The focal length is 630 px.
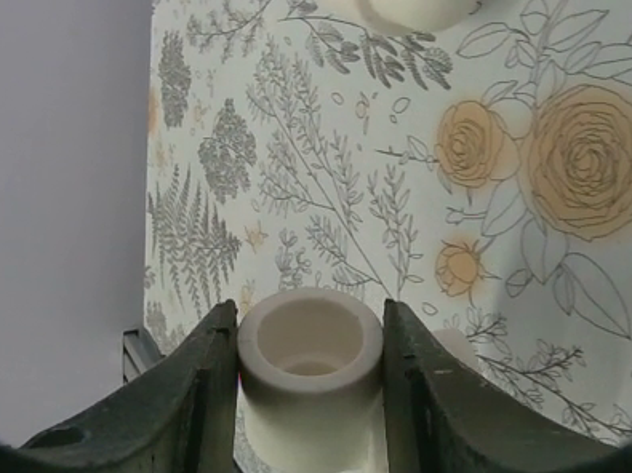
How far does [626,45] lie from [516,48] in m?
0.033

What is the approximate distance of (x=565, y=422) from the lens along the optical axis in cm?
16.9

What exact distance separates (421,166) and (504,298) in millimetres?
53

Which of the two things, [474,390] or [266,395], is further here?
[266,395]

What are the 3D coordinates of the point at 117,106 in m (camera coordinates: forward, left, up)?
(0.495, 0.156, 0.103)

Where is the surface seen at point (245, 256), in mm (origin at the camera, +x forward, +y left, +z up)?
(334, 37, -11)

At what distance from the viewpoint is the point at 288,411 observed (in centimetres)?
12.9

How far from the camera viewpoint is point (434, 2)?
0.533ft

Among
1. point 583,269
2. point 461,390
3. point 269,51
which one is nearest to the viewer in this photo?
point 461,390

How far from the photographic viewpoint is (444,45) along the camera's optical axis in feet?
0.640

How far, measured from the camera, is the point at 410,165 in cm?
21.4

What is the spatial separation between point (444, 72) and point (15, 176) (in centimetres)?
38.6

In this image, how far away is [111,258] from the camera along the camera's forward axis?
0.538 m

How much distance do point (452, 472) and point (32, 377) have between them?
21.41 inches

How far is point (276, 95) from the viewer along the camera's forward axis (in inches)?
11.41

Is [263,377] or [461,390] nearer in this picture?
[461,390]

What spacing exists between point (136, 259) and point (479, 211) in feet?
1.364

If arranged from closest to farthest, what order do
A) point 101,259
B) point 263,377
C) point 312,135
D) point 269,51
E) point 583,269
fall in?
point 263,377 < point 583,269 < point 312,135 < point 269,51 < point 101,259

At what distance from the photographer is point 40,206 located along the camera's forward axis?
49.2 cm

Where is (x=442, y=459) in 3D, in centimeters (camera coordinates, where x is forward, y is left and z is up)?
(7.5, -1.5, -2.7)

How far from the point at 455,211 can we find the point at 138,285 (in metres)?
0.417

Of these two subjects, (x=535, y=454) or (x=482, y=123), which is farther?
(x=482, y=123)

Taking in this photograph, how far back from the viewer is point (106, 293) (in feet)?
1.794
